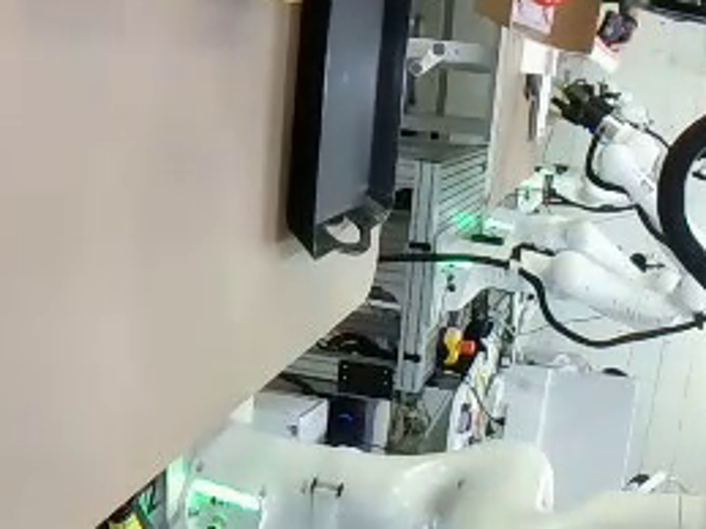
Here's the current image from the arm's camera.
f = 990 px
- Could you estimate how far the point at (699, 454) is from the camera in centimetres? Digits only.
= 424.5
- Check whether the distance from the camera to the point at (336, 276) exceeds 200 cm.
= no
- Would you say the point at (584, 424) or the point at (88, 25) is farther from the camera?
= point at (584, 424)
- Depth of the point at (494, 404) from the viewer in centimetres? Digits only.
= 296.5
- What's the z-distance of the point at (17, 197) from the camera in centimetres? Digits only.
= 45.0
